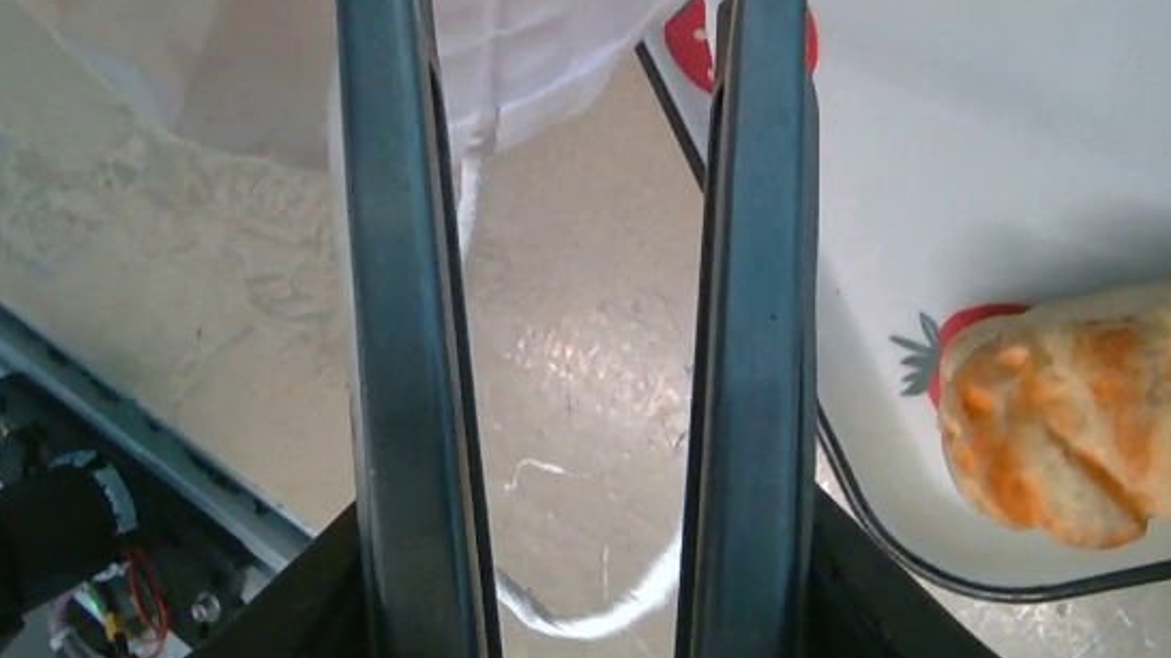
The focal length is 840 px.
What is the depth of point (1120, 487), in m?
0.205
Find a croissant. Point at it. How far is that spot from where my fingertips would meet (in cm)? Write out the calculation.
Where the fingertips would meet: at (592, 508), depth ~ 9.6 cm
Croissant: at (1101, 414), depth ~ 20.0 cm
Forward = object depth - fingertip depth = 20.0 - 9.6 = 10.4 cm
Right of the fingertips ~ 12.4 cm
Down from the fingertips ~ 1.4 cm
Total distance = sqrt(forward**2 + right**2 + down**2) = sqrt(10.4**2 + 12.4**2 + 1.4**2) = 16.2 cm
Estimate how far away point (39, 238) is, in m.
0.460
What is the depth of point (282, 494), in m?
0.401
